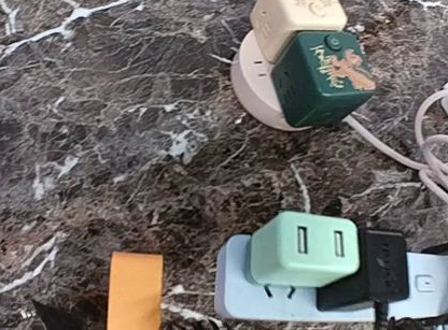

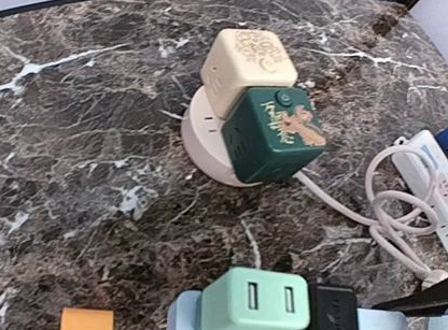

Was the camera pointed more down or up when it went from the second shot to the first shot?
down
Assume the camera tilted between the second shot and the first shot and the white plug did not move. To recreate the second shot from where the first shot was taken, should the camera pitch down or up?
up
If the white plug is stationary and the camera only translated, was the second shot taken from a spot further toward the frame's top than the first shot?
yes
